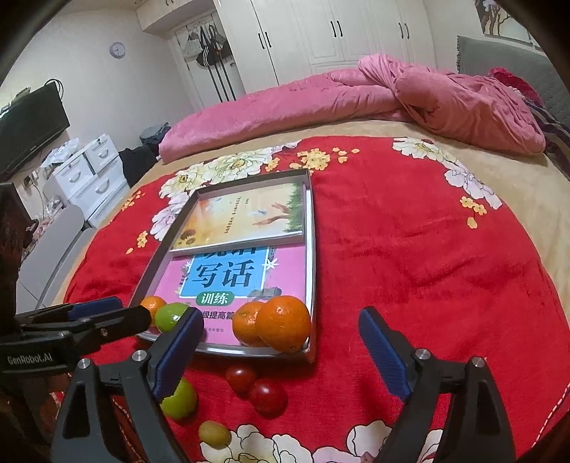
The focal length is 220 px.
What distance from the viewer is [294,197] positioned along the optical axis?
337mm

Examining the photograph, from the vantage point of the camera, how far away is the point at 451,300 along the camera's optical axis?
0.17 metres

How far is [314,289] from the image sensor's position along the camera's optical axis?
0.627 ft

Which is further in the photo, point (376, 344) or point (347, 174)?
point (347, 174)

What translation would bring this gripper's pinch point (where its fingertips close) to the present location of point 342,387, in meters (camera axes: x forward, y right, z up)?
(0.017, 0.047, -0.075)

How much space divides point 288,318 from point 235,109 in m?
0.82

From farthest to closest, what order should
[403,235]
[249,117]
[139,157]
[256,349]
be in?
[139,157] → [249,117] → [403,235] → [256,349]

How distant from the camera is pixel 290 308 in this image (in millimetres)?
151

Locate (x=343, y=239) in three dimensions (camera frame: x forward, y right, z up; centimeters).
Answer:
(25.4, 7.3, 1.1)

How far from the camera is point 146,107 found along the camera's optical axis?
1.75 m

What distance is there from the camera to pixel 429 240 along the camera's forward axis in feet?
0.71

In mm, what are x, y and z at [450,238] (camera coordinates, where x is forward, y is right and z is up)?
(207, 202, 13)

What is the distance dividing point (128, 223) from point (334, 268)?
0.49 m

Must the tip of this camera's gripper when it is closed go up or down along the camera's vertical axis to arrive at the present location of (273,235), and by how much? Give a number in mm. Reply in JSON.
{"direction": "up", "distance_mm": 53}

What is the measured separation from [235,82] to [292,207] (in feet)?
10.60

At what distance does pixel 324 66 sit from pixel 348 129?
210.6cm

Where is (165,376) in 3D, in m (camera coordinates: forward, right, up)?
(0.063, -0.044, -0.048)

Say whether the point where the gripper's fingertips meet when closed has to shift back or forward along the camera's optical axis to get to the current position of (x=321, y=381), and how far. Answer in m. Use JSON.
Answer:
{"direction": "forward", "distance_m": 0.027}

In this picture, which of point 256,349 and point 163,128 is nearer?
point 256,349

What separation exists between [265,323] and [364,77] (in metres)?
1.05

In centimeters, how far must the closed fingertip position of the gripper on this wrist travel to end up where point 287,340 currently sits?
3.1

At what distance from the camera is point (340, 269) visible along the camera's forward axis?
9.03 inches

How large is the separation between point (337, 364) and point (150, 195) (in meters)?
0.58

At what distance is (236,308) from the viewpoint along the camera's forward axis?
226 millimetres

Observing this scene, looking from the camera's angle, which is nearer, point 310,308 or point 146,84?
point 310,308

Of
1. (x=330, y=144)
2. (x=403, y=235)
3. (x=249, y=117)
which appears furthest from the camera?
(x=249, y=117)

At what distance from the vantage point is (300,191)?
34.5 centimetres
